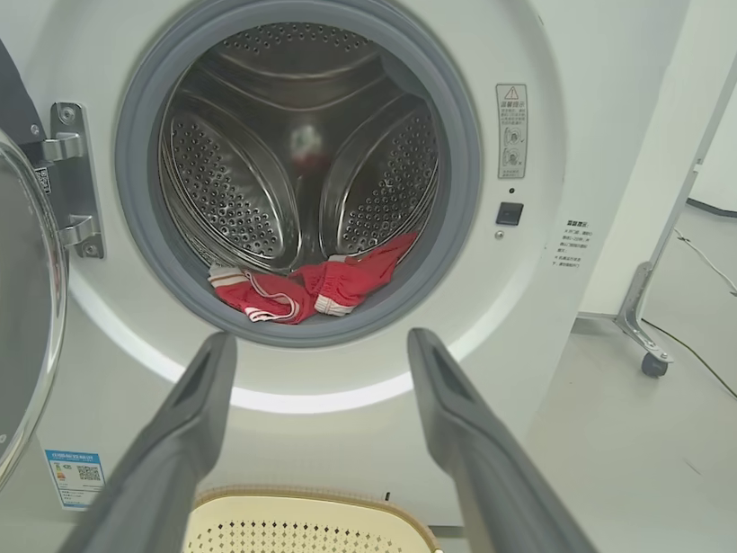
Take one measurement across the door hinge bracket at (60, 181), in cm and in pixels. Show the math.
Actual size ~ 11.4 cm
Opposite edges: (50, 116), (70, 247)
Apparent size = sqrt((70 - 50)**2 + (247 - 116)**2) = 133 px
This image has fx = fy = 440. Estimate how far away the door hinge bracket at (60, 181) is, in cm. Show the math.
Distance from the camera = focal length * actual size / apparent size = 440 * 11.4 / 133 = 37.7 cm
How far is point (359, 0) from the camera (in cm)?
34.4
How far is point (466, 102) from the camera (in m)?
0.37
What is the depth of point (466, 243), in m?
0.43
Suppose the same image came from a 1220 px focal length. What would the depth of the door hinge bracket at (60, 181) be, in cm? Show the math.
Distance from the camera = focal length * actual size / apparent size = 1220 * 11.4 / 133 = 104.6 cm
